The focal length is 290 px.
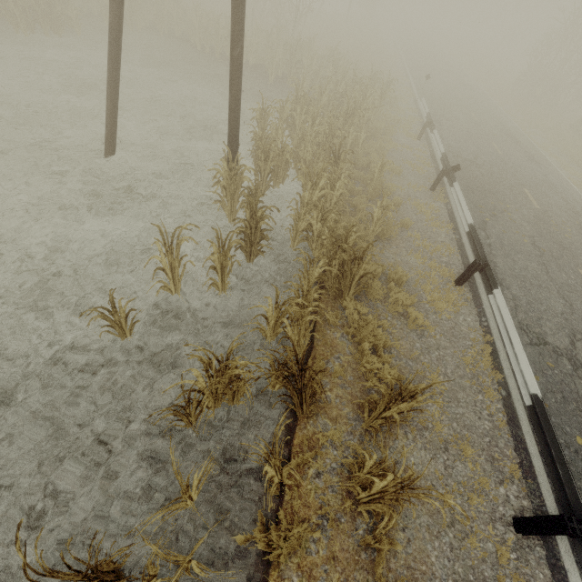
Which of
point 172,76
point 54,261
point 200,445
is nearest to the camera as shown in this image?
point 200,445

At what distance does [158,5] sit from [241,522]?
2402 centimetres

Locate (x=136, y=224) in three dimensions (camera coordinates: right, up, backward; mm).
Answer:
(-3784, 1641, -7145)

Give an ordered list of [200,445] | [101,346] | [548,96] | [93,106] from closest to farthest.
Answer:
[200,445] < [101,346] < [93,106] < [548,96]

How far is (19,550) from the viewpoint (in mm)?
2164

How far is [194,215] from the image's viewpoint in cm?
775

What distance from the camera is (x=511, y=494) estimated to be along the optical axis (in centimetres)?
454

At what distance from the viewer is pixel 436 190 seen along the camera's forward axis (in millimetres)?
10953

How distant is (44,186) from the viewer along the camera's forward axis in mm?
7348

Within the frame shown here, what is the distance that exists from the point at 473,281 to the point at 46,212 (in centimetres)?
1068

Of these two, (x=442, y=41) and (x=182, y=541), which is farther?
(x=442, y=41)

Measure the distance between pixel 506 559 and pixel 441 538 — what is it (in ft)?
2.78

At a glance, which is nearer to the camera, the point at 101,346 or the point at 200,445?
the point at 200,445

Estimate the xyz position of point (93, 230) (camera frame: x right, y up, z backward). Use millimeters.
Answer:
(-4577, 1399, -6734)

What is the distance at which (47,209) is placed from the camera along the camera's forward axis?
6.88 metres

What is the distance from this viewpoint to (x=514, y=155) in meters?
15.0

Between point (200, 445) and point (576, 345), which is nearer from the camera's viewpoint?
point (200, 445)

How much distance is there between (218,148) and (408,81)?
19692 mm

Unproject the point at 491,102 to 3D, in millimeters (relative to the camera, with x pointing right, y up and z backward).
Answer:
(15816, 14884, -22953)

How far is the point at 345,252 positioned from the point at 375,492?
404cm

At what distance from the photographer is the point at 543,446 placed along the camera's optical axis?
4.48m
